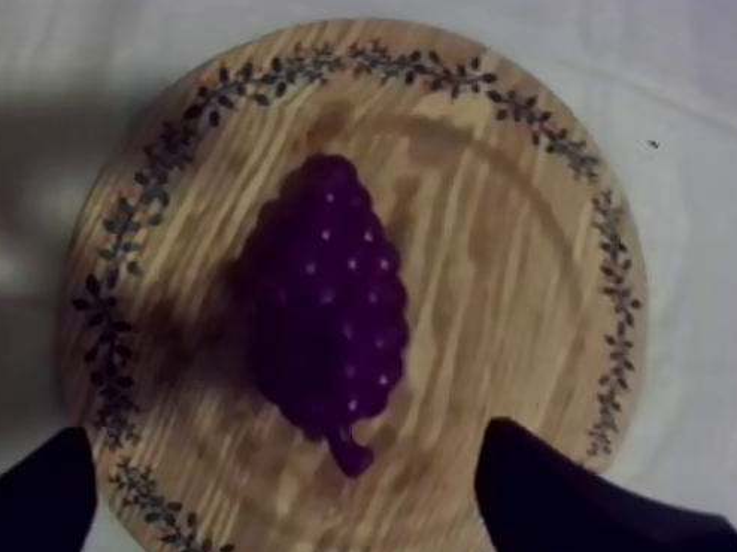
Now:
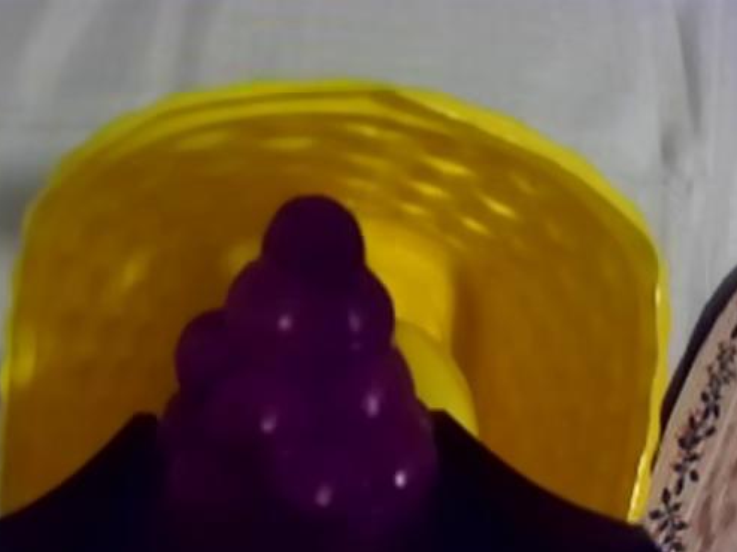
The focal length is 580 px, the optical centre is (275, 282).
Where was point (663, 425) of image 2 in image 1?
[87, 206]
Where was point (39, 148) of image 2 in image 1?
out of view
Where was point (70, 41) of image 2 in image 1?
out of view
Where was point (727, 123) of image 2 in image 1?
out of view
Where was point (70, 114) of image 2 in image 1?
out of view
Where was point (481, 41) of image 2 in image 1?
out of view
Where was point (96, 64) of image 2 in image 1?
out of view
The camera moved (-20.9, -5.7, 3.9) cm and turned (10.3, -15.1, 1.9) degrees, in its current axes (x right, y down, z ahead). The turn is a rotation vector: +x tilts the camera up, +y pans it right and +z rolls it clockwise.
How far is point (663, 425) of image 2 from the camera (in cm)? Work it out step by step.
Match in image 1: (87, 206)
Lens distortion: too large to triangulate
Depth ≈ 23.3 cm
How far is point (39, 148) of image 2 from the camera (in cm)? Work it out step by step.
Match in image 1: out of view, so can't triangulate
Depth ≈ 28.8 cm
